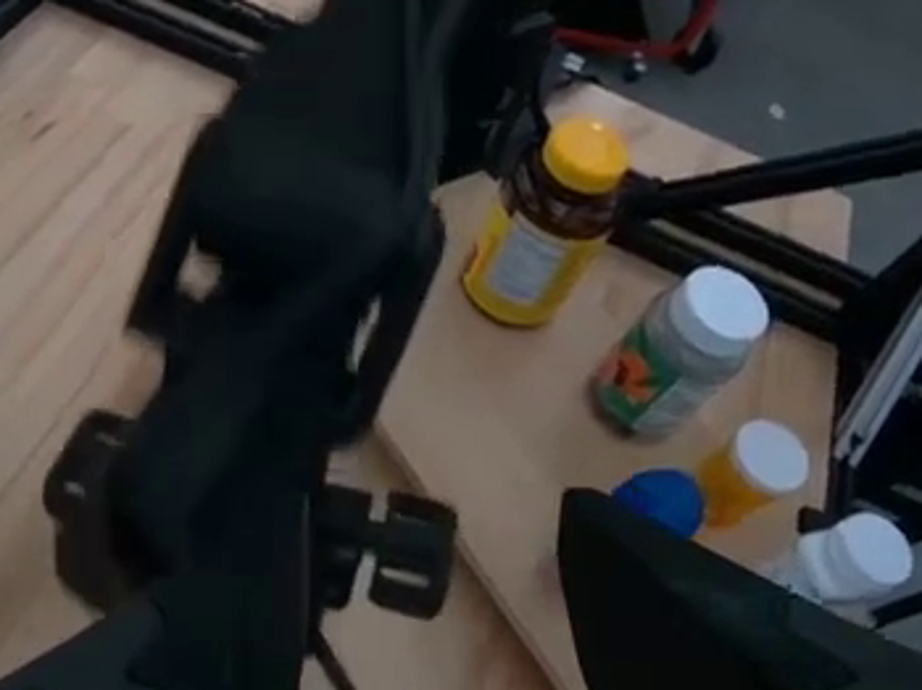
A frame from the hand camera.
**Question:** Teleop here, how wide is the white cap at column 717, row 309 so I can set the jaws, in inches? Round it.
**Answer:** 2in

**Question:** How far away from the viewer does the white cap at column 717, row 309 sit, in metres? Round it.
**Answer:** 0.46m

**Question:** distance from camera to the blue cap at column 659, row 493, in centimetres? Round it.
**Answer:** 42cm

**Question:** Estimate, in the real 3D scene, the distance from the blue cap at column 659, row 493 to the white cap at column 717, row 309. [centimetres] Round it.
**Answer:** 11cm

